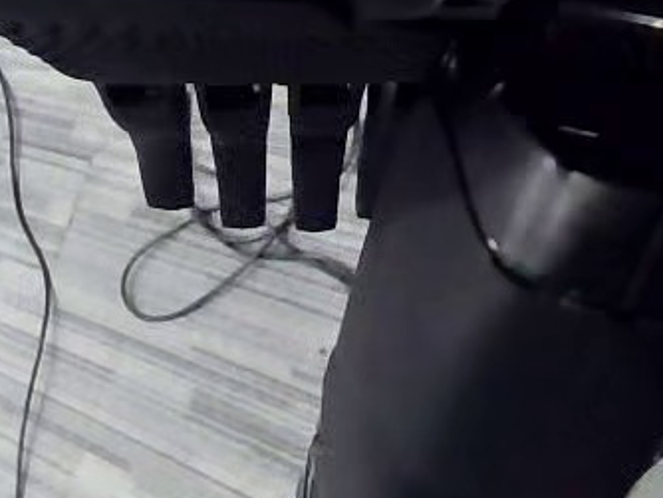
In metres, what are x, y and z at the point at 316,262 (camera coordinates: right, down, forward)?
(-0.017, 0.015, 0.650)

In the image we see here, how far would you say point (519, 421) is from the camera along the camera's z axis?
0.217ft

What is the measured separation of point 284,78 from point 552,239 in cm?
3.9

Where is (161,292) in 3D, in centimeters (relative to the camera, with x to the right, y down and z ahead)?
(-20.4, 5.2, 71.8)

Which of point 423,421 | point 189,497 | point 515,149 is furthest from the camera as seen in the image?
point 189,497

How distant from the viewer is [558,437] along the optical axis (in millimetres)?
66

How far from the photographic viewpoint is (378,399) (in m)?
0.082

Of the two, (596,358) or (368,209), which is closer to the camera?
(596,358)

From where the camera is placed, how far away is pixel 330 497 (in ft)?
0.329

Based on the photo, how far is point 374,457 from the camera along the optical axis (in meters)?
0.086

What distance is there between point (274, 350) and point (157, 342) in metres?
0.155

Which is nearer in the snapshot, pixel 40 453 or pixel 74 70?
pixel 74 70

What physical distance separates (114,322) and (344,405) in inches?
27.49

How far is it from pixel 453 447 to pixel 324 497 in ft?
0.126

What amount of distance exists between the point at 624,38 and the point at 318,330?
58.4 centimetres

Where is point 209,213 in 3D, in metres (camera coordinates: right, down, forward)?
(-0.147, -0.042, 0.717)

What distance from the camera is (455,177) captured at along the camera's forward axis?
0.202 feet

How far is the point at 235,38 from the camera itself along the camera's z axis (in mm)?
63

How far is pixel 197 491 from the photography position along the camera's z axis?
0.646m

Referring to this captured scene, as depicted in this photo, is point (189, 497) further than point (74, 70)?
Yes

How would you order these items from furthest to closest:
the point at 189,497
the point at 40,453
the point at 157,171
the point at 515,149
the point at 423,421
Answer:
the point at 40,453 → the point at 189,497 → the point at 157,171 → the point at 423,421 → the point at 515,149

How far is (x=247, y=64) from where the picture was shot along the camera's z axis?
0.071m

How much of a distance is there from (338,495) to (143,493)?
2.147 feet
